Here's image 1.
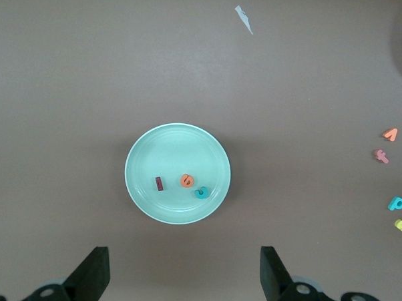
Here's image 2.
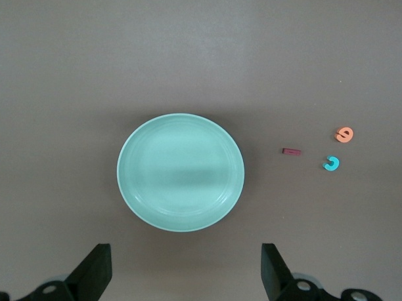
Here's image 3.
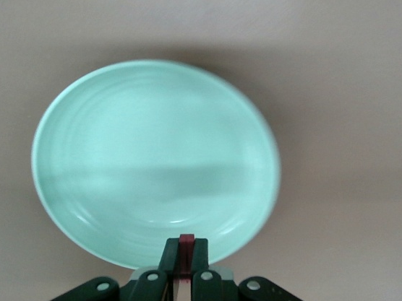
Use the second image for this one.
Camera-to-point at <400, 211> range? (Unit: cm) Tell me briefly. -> Looks like 45.2 cm.
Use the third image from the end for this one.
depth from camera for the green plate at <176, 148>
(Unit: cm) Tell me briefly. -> Roughly 49.5 cm from the viewpoint.
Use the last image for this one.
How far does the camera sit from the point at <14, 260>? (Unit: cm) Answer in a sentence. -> It's roughly 29.4 cm from the lens.
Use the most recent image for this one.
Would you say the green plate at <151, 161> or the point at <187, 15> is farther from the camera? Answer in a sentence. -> My answer is the green plate at <151, 161>.
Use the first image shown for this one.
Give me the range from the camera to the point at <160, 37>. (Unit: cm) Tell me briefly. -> About 46.2 cm.
